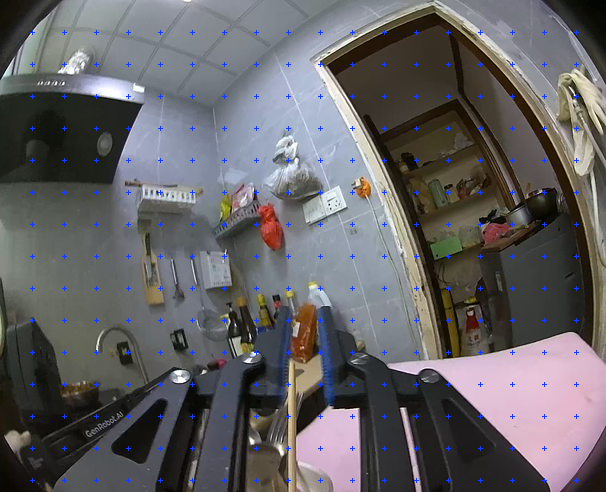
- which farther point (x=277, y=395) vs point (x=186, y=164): Point (x=186, y=164).
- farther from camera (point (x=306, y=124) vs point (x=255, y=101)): Point (x=255, y=101).
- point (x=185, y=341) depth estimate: 75.4 cm.
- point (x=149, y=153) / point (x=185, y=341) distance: 87.7 cm.
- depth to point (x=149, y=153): 88.1 cm.
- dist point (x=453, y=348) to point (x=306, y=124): 167.2 cm.
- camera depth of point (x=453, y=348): 129.1 cm.
